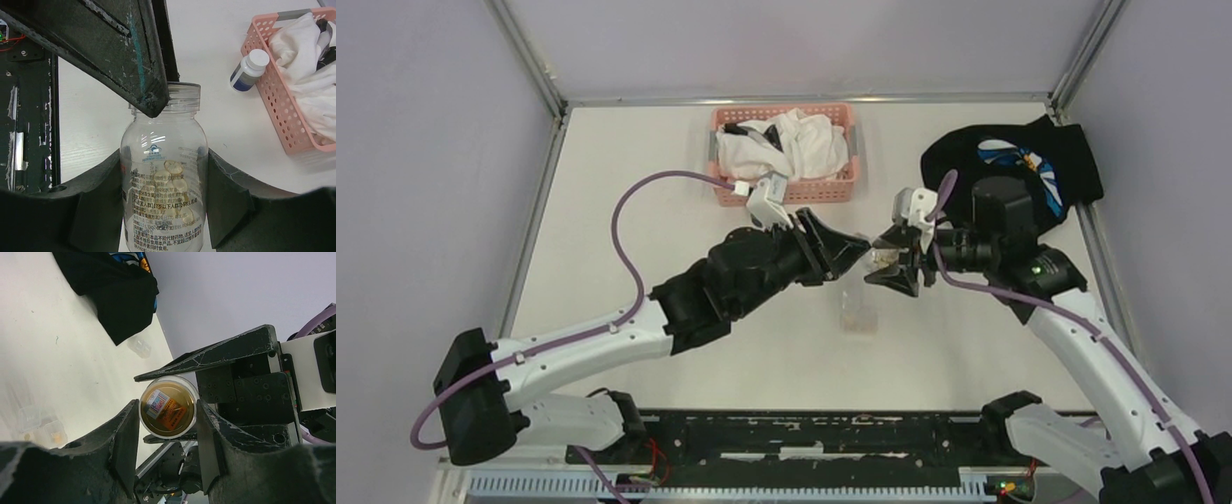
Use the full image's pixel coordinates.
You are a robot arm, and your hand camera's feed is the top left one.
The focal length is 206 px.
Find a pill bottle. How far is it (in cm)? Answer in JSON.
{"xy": [163, 210], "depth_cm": 9.8}
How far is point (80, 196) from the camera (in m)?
0.06
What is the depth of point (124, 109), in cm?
40.6
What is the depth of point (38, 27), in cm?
8.0
